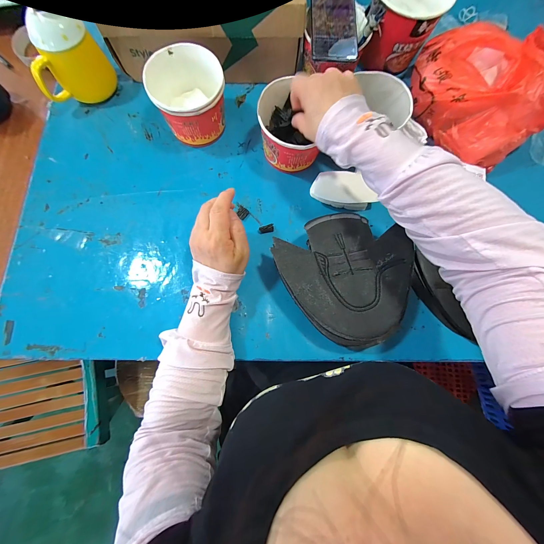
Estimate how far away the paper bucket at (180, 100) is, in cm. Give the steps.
Opposite edges: (188, 42), (188, 145)
Real size ≈ 17.0 cm
Size in pixels = 145 − 42 = 103 px
Focal length ≈ 240 px
Distance from the camera = focal length × real size ÷ size in pixels = 240 × 17.0 ÷ 103 = 39.6 cm
